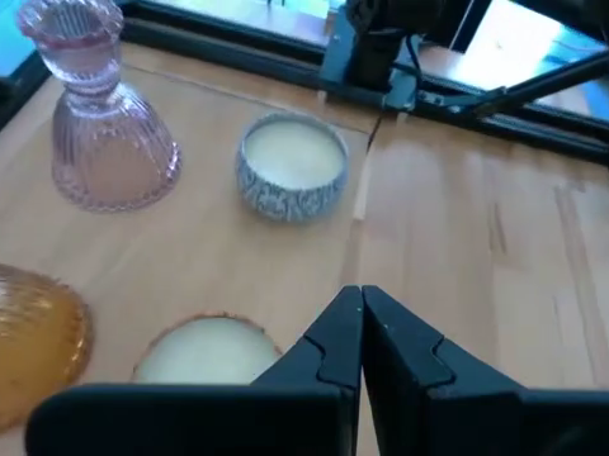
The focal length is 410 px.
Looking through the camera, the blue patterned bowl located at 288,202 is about 8.3 in away.
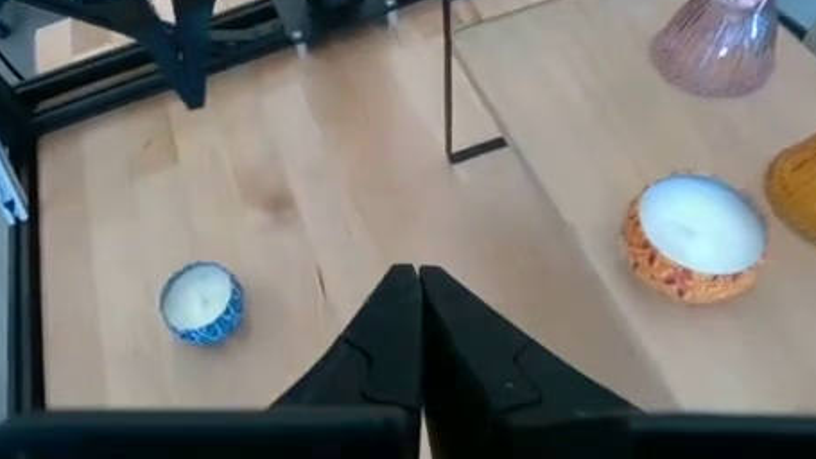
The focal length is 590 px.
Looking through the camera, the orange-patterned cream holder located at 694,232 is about 10.6 in away.
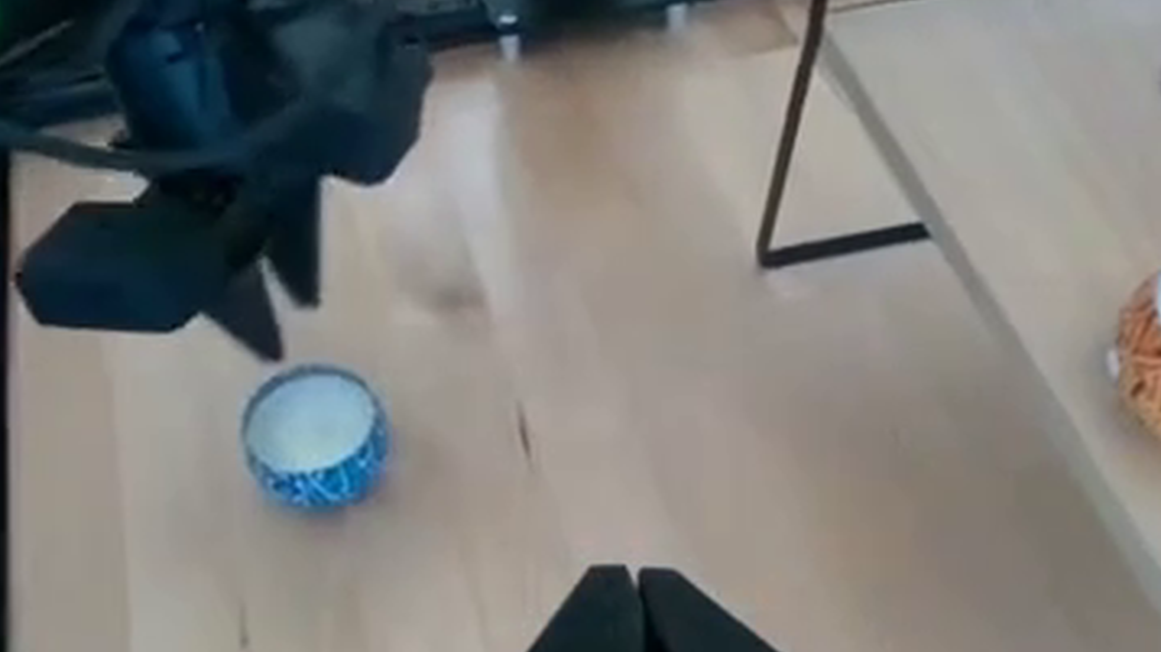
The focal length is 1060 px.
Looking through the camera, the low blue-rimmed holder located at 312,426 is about 17.9 in away.
